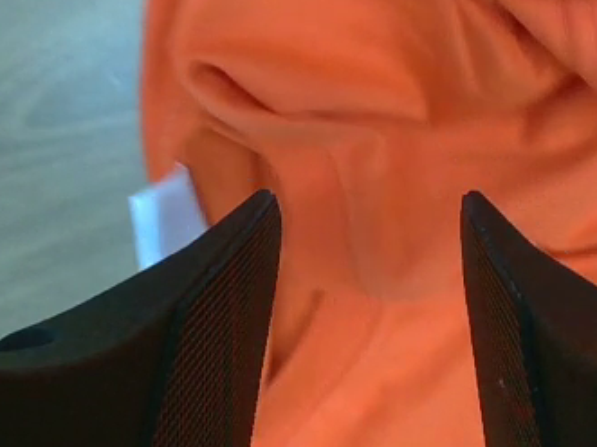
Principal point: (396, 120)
Taking the camera as the origin, where is the white label? Express it as x, y, z in centimeters along x right, y down, z forward. (-6.3, 2.8, 19.3)
